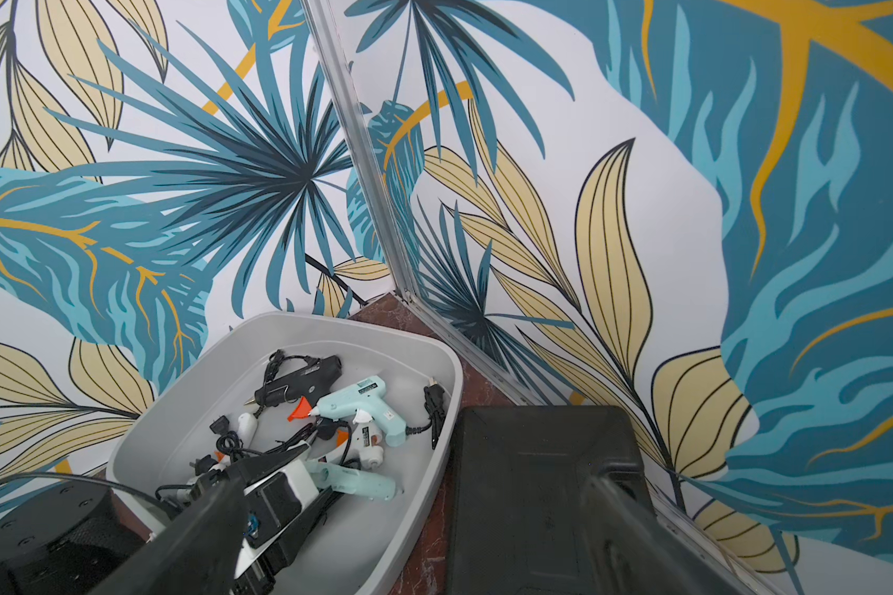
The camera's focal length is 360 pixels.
jaw tips to the black case near column 543, row 493 forward along the gripper's axis (centimetres): 17
the black case near column 543, row 493 left or right of hand: right
